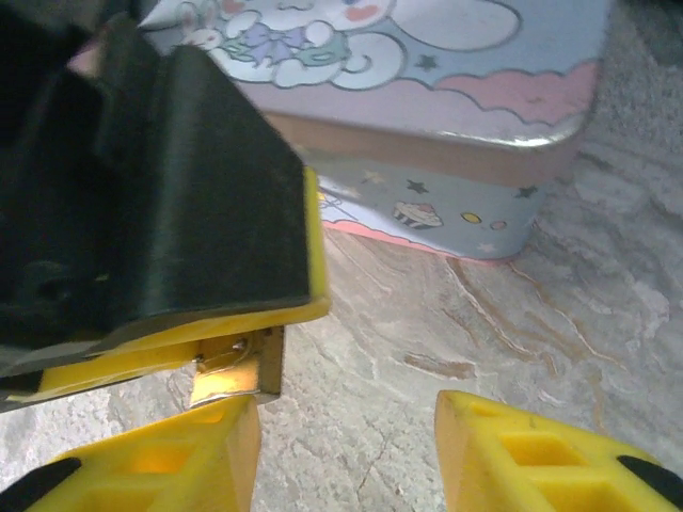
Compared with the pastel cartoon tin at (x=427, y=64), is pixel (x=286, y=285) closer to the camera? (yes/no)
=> yes
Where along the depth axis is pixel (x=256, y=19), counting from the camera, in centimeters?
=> 12.3cm
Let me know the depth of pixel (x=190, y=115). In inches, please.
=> 2.8in
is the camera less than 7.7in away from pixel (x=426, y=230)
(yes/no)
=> yes
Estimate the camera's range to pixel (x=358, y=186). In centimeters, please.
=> 12.7cm
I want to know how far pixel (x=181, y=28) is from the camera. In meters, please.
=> 0.130m
